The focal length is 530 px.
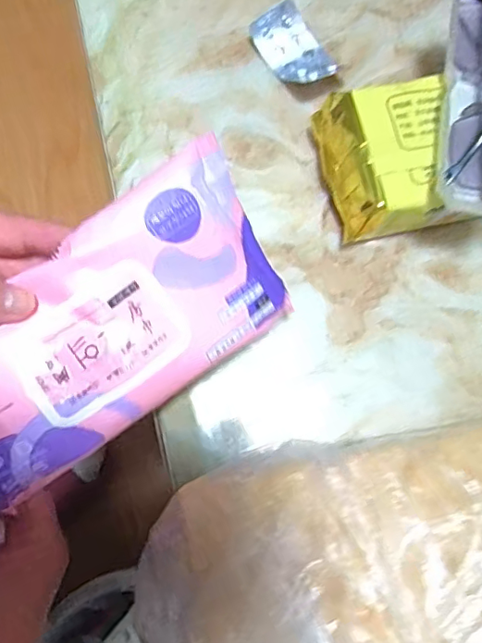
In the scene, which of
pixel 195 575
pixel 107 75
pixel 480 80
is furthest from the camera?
pixel 107 75

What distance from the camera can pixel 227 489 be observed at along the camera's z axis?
0.269 metres

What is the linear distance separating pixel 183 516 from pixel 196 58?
0.976ft

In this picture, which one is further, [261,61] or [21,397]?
[261,61]

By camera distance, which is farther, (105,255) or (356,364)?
(356,364)

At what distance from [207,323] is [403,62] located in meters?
0.246

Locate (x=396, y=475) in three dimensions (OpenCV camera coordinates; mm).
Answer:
(79, 78, 277)

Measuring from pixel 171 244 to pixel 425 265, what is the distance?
16.9cm

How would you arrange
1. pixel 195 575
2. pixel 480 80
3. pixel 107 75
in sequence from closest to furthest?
pixel 195 575
pixel 480 80
pixel 107 75

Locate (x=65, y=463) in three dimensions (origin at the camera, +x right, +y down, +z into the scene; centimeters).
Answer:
(-9.0, 7.2, 26.9)

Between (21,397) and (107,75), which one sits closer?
(21,397)

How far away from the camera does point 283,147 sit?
353 mm

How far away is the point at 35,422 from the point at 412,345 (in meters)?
0.219

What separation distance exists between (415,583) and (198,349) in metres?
0.151

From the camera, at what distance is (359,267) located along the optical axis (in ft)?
1.104

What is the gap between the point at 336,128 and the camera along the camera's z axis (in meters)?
0.314

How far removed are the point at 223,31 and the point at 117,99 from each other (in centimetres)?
9.1

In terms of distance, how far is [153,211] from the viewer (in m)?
0.258

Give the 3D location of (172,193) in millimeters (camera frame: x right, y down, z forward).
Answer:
(-34, -63, 259)

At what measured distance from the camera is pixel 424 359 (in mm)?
325

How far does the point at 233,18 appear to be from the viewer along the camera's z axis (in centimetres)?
37.3

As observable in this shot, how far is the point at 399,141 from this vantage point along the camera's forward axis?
0.990 ft

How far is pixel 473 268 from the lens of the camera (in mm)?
339
